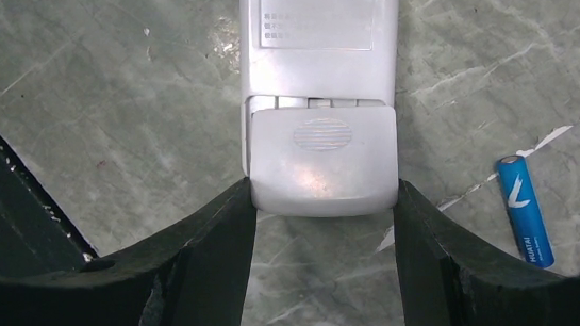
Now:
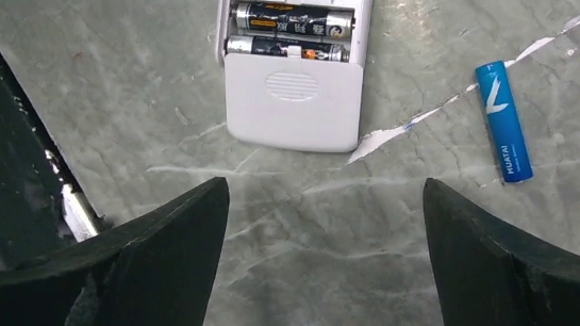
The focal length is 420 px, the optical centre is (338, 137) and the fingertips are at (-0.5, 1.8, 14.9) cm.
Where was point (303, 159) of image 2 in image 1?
[334, 249]
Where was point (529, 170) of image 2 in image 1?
[551, 258]
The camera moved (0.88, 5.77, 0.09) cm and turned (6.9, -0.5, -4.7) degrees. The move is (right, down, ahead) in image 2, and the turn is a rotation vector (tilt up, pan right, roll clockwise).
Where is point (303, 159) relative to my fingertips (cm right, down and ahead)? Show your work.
Same point in image 1: (334, 249)
Lens distortion: small
With the camera's turn undone = (334, 249) rotated by (-6.9, 0.5, 4.7) degrees = (326, 305)
Parallax in y = 305 - 159 = 146 px
Pixels from centre = 305 - 137 = 168 px
Depth = (focal length * move down - pixels from centre * move ahead) / parallax = (420 * 5.77 - 168 * 0.09) / 146 = (2423.4 - 15.12) / 146 = 2408.28 / 146 = 16.5 cm
Right of the camera = (x - centre x) * depth / focal length = (303 - 338) * 16.5 / 420 = -1.4 cm
Down from the camera = (y - centre y) * depth / focal length = (159 - 137) * 16.5 / 420 = 0.9 cm
Offset = (right, down, depth) - fingertips = (-1.4, 0.9, 16.5) - (-0.5, 1.8, 14.9) = (-0.9, -0.9, 1.6) cm
Would the fingertips close on that exact spot? no
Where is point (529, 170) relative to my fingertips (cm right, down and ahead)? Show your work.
Same point in image 1: (551, 258)
Lens distortion: small
With the camera's turn undone = (551, 258) rotated by (-6.9, 0.5, 4.7) degrees = (552, 334)
Parallax in y = 334 - 170 = 164 px
Pixels from centre = 334 - 137 = 197 px
Depth = (focal length * move down - pixels from centre * move ahead) / parallax = (420 * 5.77 - 197 * 0.09) / 164 = (2423.4 - 17.73) / 164 = 2405.67 / 164 = 14.7 cm
Right of the camera = (x - centre x) * depth / focal length = (529 - 338) * 14.7 / 420 = 6.7 cm
Down from the camera = (y - centre y) * depth / focal length = (170 - 137) * 14.7 / 420 = 1.2 cm
Offset = (right, down, depth) - fingertips = (6.7, 1.2, 14.7) - (-0.5, 1.8, 14.9) = (7.2, -0.6, -0.2) cm
Would the fingertips close on that exact spot? no
